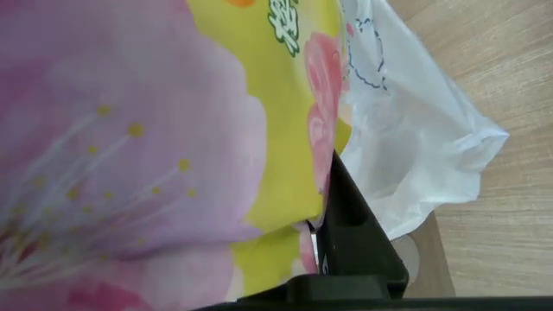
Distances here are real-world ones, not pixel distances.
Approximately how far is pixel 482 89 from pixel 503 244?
0.521 feet

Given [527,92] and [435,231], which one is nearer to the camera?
[527,92]

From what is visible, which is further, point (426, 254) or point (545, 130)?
point (426, 254)

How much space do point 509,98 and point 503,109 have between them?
0.011 meters

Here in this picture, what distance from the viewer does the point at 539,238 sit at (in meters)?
0.260

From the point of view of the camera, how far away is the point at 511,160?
27.1cm

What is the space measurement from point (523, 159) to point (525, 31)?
4.58 inches

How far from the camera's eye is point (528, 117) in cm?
25.7

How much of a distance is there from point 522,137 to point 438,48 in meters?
0.127

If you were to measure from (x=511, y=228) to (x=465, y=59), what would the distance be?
17.8 cm

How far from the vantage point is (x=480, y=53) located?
0.283 m

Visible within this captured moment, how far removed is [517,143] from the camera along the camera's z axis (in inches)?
10.47

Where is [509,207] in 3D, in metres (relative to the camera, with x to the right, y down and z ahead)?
(0.232, 0.051, 0.276)

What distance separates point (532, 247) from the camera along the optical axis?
265 mm

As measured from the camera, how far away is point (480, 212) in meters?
0.297

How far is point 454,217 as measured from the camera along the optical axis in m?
0.321

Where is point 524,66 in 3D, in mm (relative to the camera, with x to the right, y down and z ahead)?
(227, -82, 255)

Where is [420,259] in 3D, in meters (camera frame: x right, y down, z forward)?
(0.167, 0.119, 0.323)

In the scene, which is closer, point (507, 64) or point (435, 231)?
point (507, 64)

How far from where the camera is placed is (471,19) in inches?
11.29

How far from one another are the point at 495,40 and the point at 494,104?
6.2cm
